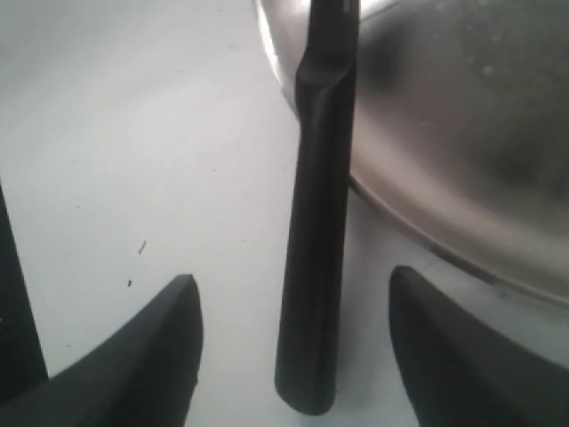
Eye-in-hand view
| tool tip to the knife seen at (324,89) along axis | 3 centimeters |
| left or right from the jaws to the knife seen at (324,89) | right |
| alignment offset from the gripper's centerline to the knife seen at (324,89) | right by 1 centimeter / up by 6 centimeters |
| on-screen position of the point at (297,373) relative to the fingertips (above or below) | below |
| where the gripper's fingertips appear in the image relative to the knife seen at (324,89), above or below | below |
